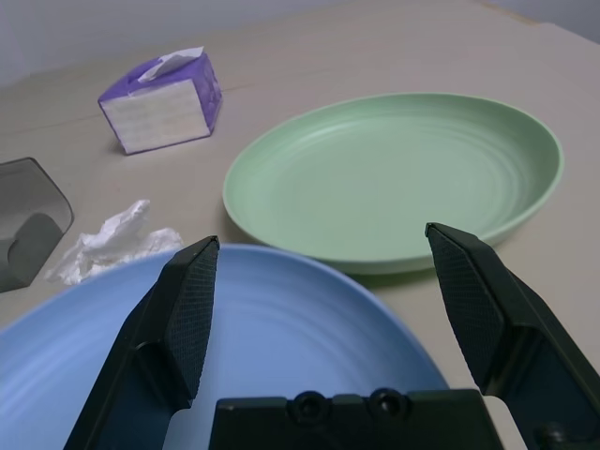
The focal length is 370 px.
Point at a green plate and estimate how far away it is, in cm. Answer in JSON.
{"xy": [342, 187], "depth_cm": 25.9}
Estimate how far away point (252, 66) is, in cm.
57.0
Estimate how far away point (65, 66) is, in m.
0.87
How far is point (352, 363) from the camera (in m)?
0.15
